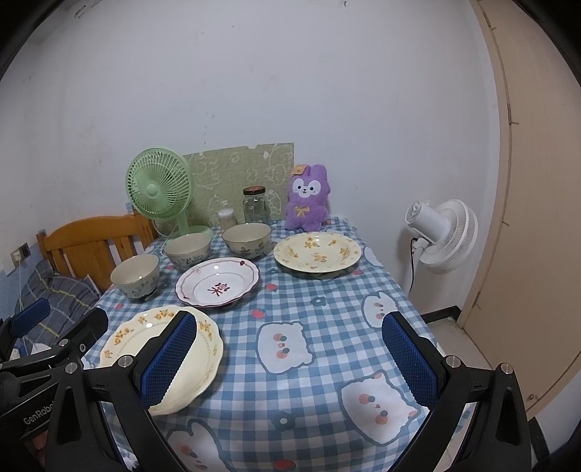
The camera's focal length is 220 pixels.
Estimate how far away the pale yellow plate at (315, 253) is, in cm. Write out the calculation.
Actual span: about 20.2 cm
Opposite edges: (274, 252), (361, 252)
Span in pixels = 361 - 274 = 87 px
Depth = focal length * actual span / span in pixels = 220 * 20.2 / 87 = 51.1 cm
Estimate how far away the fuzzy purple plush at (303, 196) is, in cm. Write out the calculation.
Actual span: about 12.0 cm
Opposite edges: (288, 195), (326, 199)
Span in pixels = sqrt((326 - 288)^2 + (199 - 195)^2) = 38 px
Depth = focal length * actual span / span in pixels = 220 * 12.0 / 38 = 69.5 cm
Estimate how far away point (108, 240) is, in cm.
76.6
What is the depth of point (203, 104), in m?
0.608
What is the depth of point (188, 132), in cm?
64.5
